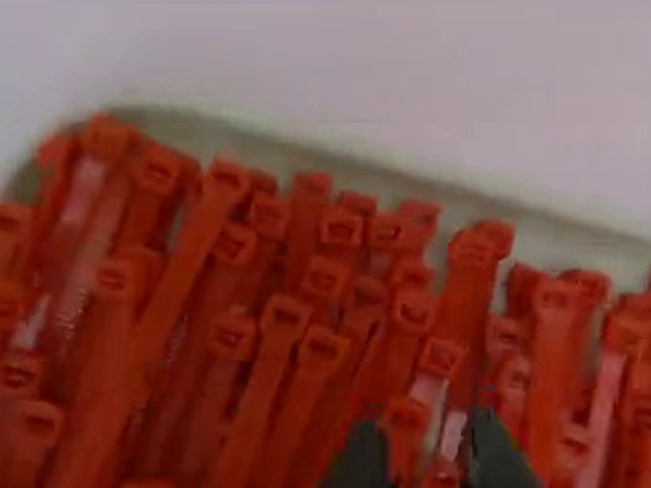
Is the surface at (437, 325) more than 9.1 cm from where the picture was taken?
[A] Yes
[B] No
A
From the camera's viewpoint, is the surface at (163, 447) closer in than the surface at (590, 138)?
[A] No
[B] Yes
B
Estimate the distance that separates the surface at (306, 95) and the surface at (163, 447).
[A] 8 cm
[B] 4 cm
A
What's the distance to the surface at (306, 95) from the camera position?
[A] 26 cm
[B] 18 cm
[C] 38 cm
B
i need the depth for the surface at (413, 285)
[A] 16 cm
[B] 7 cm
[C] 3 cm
A
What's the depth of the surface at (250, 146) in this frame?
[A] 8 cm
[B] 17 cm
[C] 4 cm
B
